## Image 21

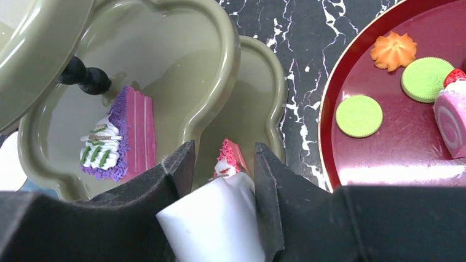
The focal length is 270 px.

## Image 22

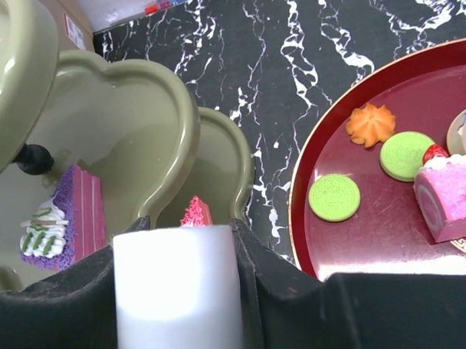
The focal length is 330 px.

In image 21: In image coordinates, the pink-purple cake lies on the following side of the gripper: right.
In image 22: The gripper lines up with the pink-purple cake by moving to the left.
